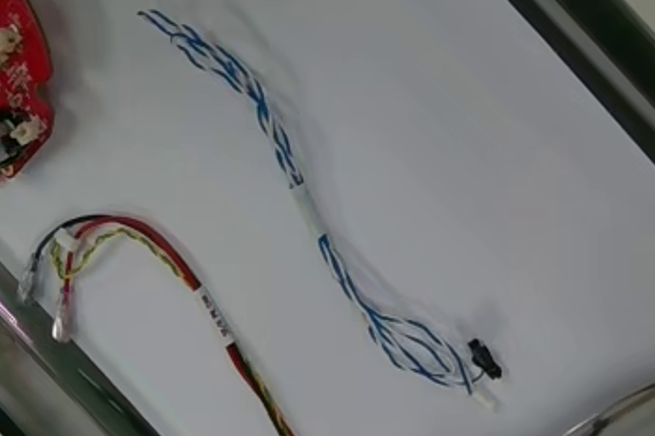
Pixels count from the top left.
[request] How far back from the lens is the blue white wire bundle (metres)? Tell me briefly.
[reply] The z-distance from the camera to the blue white wire bundle is 0.254m.
